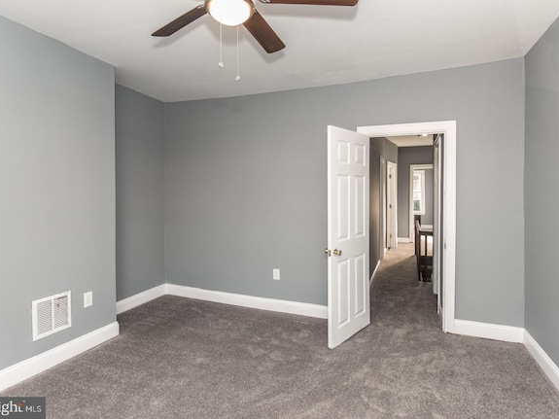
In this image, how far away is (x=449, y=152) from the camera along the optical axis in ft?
10.5

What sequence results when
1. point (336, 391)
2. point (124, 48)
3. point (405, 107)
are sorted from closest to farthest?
point (336, 391) → point (124, 48) → point (405, 107)

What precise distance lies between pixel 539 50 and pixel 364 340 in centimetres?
279

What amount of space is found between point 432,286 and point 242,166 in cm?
318

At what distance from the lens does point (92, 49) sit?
2864 mm

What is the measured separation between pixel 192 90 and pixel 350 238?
2471 mm

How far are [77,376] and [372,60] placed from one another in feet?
11.5

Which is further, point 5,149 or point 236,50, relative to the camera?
point 236,50

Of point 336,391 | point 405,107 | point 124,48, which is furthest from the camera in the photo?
point 405,107

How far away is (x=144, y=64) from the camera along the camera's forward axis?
3178 mm

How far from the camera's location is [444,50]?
2.78 m

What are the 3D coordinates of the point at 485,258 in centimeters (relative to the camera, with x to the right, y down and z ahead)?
(192, 45, 313)

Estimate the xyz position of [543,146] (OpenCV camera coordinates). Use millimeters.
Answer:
(2021, -483, 2556)

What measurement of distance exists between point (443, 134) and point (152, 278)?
3781 mm

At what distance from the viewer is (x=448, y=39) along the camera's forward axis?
2.59 meters

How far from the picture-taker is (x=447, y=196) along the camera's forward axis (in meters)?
3.21

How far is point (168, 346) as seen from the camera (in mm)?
3068

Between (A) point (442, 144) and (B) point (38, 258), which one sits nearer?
(B) point (38, 258)

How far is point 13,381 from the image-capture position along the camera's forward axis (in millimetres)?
2451

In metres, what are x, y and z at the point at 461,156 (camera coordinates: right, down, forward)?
(1.71, -0.50, 3.17)

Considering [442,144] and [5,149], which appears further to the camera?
[442,144]

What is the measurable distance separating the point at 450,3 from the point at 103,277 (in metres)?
3.47

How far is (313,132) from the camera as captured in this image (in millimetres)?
3788
